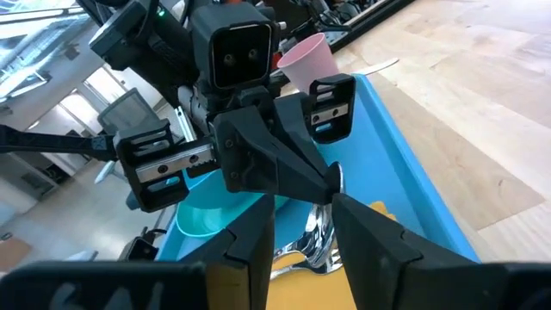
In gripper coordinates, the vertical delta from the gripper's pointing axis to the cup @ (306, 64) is 4.0 centimetres up.
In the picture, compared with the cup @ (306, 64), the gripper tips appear lower.
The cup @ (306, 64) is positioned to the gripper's right.
